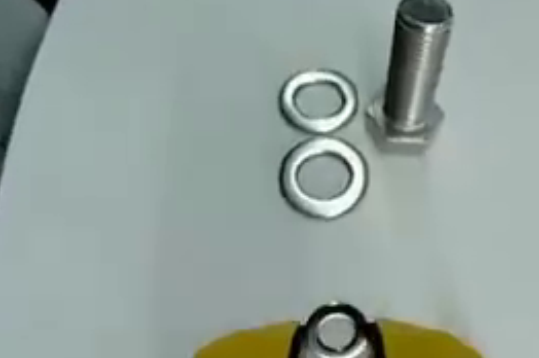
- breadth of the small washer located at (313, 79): 3.5 cm
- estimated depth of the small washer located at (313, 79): 20.6 cm
